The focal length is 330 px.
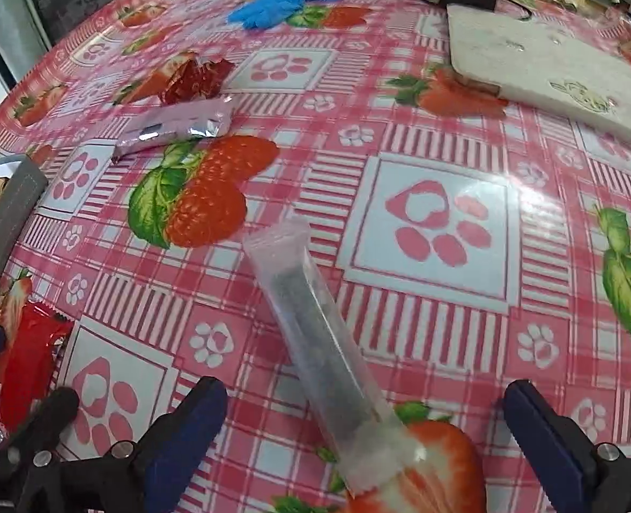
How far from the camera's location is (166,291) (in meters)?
0.136

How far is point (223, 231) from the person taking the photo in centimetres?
14.6

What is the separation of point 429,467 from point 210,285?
10.9 centimetres

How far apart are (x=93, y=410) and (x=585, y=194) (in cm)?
26.9

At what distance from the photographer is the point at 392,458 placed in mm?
89

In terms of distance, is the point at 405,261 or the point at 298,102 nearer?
the point at 405,261

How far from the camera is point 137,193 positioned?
17.0 centimetres

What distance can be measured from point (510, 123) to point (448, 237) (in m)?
0.102

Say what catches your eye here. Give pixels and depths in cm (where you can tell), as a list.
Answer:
- tablecloth (468, 218): 13.2 cm
- clear stick packet (326, 352)

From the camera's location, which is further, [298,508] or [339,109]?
[339,109]

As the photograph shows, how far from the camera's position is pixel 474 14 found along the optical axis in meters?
0.239

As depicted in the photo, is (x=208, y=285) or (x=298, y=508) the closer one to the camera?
(x=298, y=508)

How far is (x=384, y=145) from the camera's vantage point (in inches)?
6.29

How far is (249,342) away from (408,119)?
142mm

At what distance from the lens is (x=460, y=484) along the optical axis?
8.4 cm

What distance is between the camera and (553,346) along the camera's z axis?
0.329 feet

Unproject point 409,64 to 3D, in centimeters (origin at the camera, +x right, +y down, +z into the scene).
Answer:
(6.2, -14.0, 20.2)

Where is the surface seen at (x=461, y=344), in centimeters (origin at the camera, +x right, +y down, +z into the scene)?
(5.2, 3.2, 10.8)
